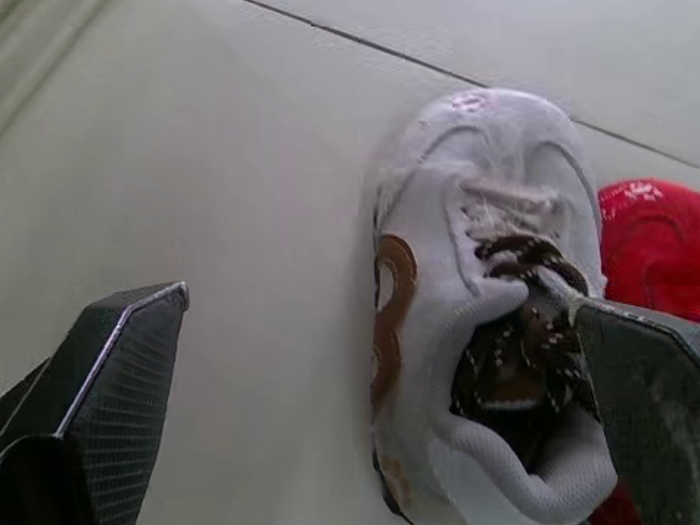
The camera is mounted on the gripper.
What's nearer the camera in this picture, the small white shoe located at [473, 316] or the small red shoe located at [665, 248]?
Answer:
small white shoe
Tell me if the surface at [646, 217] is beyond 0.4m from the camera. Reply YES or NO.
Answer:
NO
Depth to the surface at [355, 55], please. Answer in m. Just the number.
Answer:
0.256
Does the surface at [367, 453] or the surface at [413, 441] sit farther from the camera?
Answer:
surface at [367, 453]
